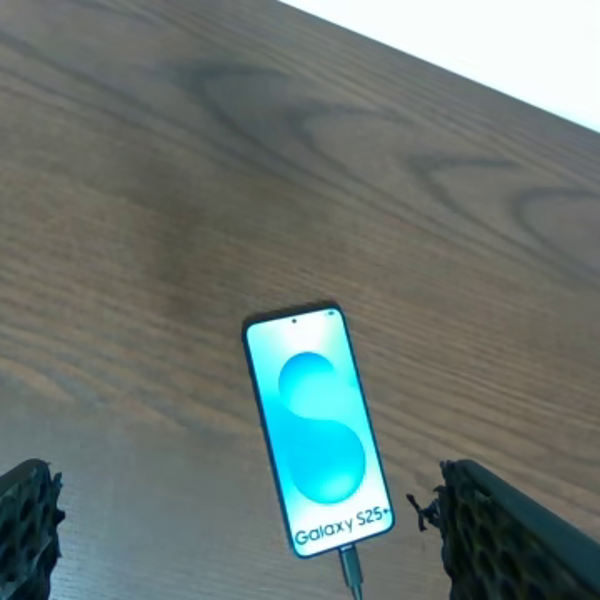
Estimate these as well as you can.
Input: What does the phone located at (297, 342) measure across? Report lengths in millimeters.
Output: 74 mm
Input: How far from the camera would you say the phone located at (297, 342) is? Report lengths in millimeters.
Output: 374 mm
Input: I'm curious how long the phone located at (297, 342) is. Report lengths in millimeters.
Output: 160 mm
